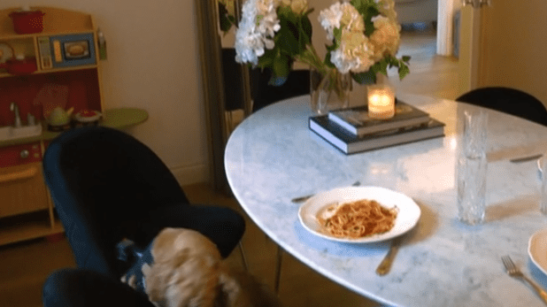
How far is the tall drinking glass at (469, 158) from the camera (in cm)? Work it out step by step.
Opposite edges: (471, 107), (471, 224)
Actual size across the line of sight ≈ 26.1 cm
Size in the image = 224 - 107 = 117 px
Focal length ≈ 620 px
Depth = focal length * actual size / size in the image = 620 * 26.1 / 117 = 138.3 cm
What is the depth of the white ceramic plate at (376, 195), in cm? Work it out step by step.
Opposite edges: (298, 214), (421, 214)
Actual size across the line of sight ≈ 28.5 cm
Size in the image = 421 - 298 = 123 px
Depth = focal length * actual size / size in the image = 620 * 28.5 / 123 = 143.7 cm
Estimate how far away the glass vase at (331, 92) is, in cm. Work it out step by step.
Opposite edges: (316, 71), (316, 114)
Actual size across the line of sight ≈ 14.5 cm
Size in the image = 114 - 71 = 43 px
Depth = focal length * actual size / size in the image = 620 * 14.5 / 43 = 209.1 cm
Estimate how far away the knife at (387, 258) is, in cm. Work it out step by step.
Opposite edges: (400, 238), (379, 275)
Actual size across the line of sight ≈ 8.5 cm
Size in the image = sqrt((400 - 379)^2 + (275 - 238)^2) = 43 px
Depth = focal length * actual size / size in the image = 620 * 8.5 / 43 = 122.6 cm
